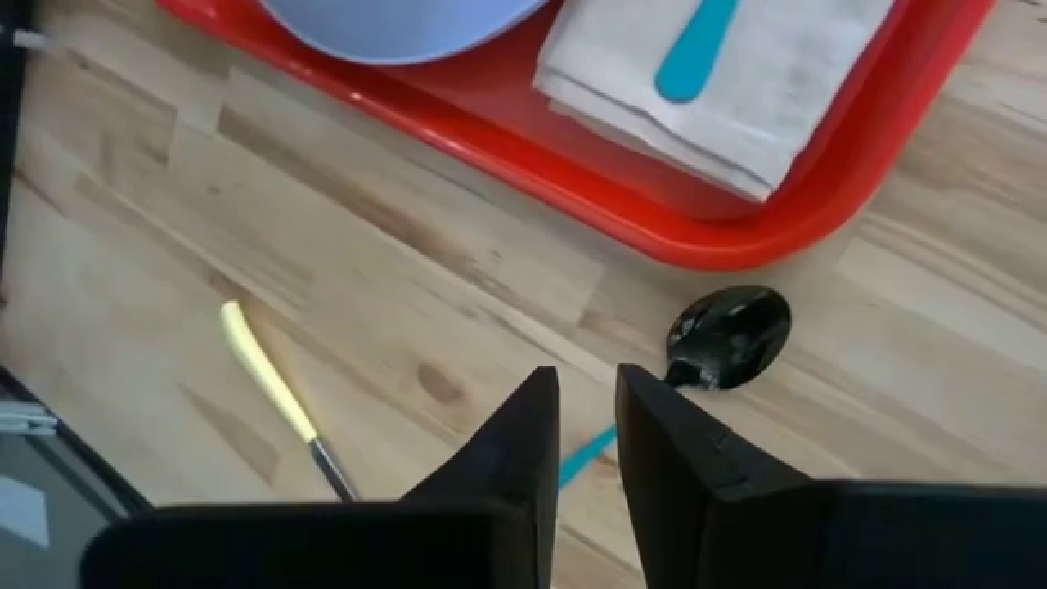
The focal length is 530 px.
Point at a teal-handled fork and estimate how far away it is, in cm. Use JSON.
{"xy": [699, 40], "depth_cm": 22.3}
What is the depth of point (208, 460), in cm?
40.3
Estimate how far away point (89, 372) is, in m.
0.450
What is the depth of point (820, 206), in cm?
20.2
